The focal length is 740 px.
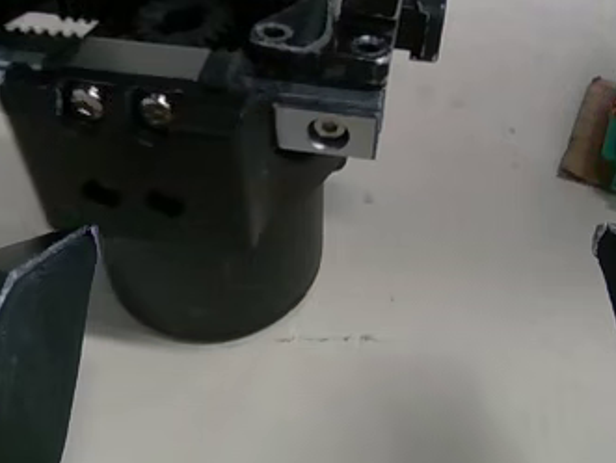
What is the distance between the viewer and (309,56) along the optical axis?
0.325 feet

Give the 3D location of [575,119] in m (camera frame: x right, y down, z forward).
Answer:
(0.068, -0.028, 0.188)

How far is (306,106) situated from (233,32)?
23 mm

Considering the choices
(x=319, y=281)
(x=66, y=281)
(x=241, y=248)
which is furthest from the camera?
(x=319, y=281)

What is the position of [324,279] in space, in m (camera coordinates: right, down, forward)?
(0.003, 0.010, 0.155)

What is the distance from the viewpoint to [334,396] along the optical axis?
0.137 m

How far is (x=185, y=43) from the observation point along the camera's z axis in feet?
0.364

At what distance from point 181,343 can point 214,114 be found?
65 mm

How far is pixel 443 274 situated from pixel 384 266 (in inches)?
0.49

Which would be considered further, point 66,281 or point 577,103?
point 577,103

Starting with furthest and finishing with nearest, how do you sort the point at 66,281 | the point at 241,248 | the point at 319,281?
the point at 319,281 > the point at 241,248 > the point at 66,281

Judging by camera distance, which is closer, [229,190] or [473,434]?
[229,190]

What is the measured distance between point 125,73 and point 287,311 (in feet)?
0.220

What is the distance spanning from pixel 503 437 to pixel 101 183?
8.1 centimetres

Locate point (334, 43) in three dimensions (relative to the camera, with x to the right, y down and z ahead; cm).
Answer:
(0.3, -2.5, 9.9)

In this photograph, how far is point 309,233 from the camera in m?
0.139

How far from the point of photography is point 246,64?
10.0 centimetres

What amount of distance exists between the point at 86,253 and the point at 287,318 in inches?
2.37

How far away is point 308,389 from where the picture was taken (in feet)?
0.454

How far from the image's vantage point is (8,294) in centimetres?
7.2

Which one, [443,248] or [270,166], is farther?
[443,248]

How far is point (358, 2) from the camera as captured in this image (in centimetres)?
9.7

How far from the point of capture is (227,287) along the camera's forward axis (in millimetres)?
132
